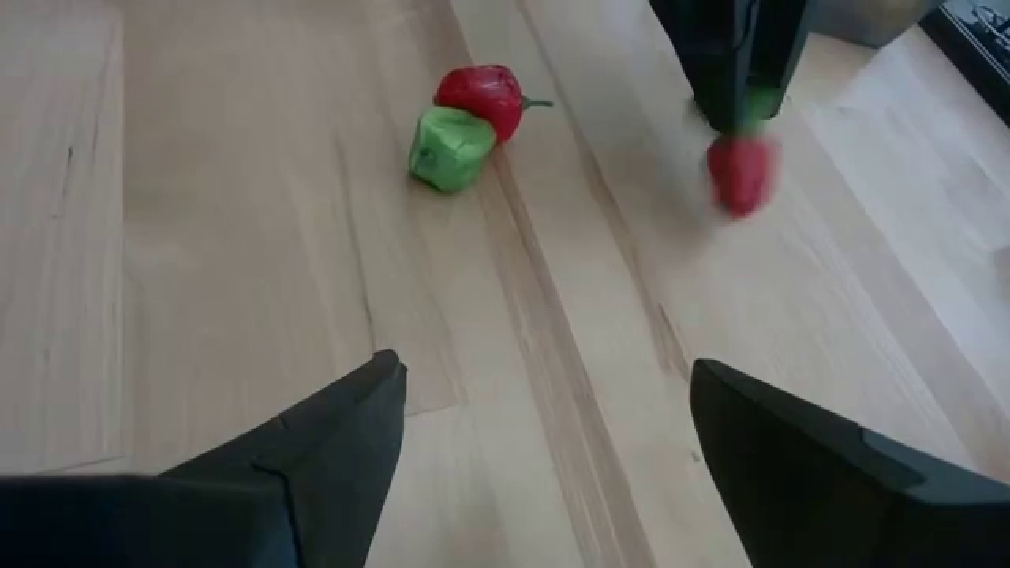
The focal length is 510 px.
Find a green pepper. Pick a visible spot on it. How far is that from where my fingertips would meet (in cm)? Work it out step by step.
Where the fingertips would meet: pixel (558, 374), depth ≈ 10.9 cm
Green pepper: pixel (453, 136), depth ≈ 19.0 cm
Ahead = object depth - fingertip depth = 19.0 - 10.9 = 8.1 cm
Right of the fingertips ≈ -3.1 cm
Down from the fingertips ≈ -7.4 cm
Total distance = √(ahead² + right² + down²) = √(8.1² + (-3.1)² + (-7.4)²) = 11.4 cm
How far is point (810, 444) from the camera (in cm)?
7.2
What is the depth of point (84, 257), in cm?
14.8
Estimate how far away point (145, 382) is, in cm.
13.8
